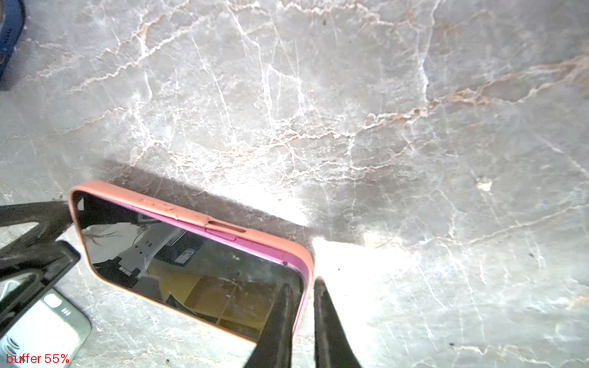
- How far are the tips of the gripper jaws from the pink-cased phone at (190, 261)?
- Estimated at 7.3 centimetres.
